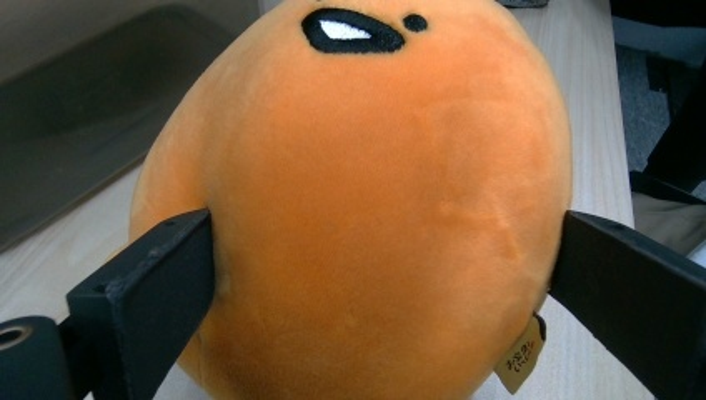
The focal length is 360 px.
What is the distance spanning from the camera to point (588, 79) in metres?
0.225

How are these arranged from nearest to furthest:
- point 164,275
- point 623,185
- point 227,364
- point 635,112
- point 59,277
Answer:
point 164,275, point 227,364, point 59,277, point 623,185, point 635,112

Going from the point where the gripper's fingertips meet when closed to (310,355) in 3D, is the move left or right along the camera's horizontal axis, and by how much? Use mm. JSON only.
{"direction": "left", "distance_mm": 19}

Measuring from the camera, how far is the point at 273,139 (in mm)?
70

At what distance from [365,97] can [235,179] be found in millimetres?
31

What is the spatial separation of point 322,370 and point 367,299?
0.061ft

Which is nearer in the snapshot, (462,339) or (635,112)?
(462,339)

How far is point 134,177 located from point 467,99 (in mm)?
182

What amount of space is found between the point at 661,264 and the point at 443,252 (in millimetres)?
38

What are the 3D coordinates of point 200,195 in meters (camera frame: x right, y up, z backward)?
(-0.034, 0.001, -0.082)

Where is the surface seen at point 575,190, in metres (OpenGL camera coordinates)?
(0.113, 0.004, -0.181)

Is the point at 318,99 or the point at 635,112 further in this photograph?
the point at 635,112

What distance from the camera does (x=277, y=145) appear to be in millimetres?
70

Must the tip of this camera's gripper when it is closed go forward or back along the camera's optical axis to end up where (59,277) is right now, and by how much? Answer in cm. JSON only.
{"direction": "forward", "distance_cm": 5.0}

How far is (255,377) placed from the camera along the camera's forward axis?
0.079m

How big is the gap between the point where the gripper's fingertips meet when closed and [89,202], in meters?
0.161

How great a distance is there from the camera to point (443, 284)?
0.232 ft

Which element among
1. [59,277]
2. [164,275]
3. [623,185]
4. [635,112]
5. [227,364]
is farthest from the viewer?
[635,112]

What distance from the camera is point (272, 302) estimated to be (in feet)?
0.243

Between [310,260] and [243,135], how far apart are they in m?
0.028

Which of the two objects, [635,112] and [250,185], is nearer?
[250,185]

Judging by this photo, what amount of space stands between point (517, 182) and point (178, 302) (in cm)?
7.0

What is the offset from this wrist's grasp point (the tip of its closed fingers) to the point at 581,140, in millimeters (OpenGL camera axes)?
(117, 39, -86)

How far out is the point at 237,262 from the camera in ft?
0.249

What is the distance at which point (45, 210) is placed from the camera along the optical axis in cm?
17.5

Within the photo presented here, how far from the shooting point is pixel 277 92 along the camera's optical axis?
70mm

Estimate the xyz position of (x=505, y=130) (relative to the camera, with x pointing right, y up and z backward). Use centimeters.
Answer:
(3.1, 1.4, -7.3)
